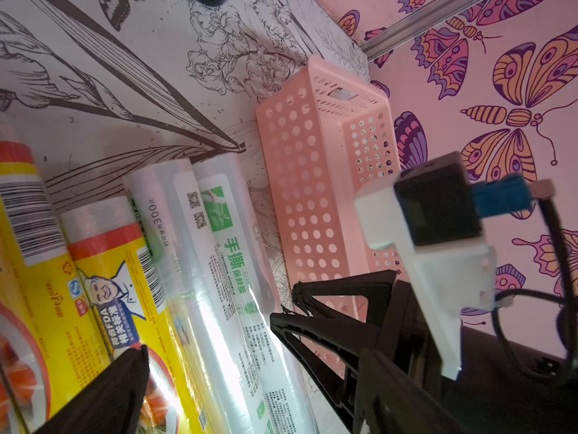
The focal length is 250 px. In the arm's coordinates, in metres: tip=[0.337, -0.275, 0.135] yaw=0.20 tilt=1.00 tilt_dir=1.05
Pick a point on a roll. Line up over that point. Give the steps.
Roll: at (163, 189)
Where the gripper would land: (157, 333)
Offset right in the image ~ -0.006 m (as if seen from straight overhead; perspective puts the point's pixel right of the landing spot)
Offset up in the image ~ 0.081 m
Image right, in the arm's axes = (cos(yaw), sin(yaw)) = (cos(0.20), sin(0.20)) = (0.980, 0.199)
Image up, in the arm's axes = (-sin(yaw), cos(yaw)) = (-0.199, 0.980)
Move = offset right * image right + offset up * image up = -0.006 * (0.980, 0.199) + 0.081 * (-0.199, 0.980) = (-0.022, 0.078) m
Goal = tip + move = (0.337, -0.275) + (-0.022, 0.078) = (0.315, -0.197) m
Distance to move = sqrt((-0.022)**2 + 0.078**2) = 0.081 m
Lined up before the move (within 0.02 m)? 0.081 >= 0.02, so no
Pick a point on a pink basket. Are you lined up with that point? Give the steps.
Pink basket: at (333, 135)
Where the gripper would land: (157, 333)
Offset right in the image ~ 0.289 m
Offset up in the image ~ 0.247 m
Image right, in the arm's axes = (cos(yaw), sin(yaw)) = (cos(0.20), sin(0.20)) = (0.980, 0.199)
Image up, in the arm's axes = (-sin(yaw), cos(yaw)) = (-0.199, 0.980)
Move = offset right * image right + offset up * image up = 0.289 * (0.980, 0.199) + 0.247 * (-0.199, 0.980) = (0.234, 0.300) m
Goal = tip + move = (0.337, -0.275) + (0.234, 0.300) = (0.571, 0.025) m
Distance to move = sqrt(0.234**2 + 0.300**2) = 0.380 m
Lined up (within 0.02 m)? 0.380 >= 0.02, so no
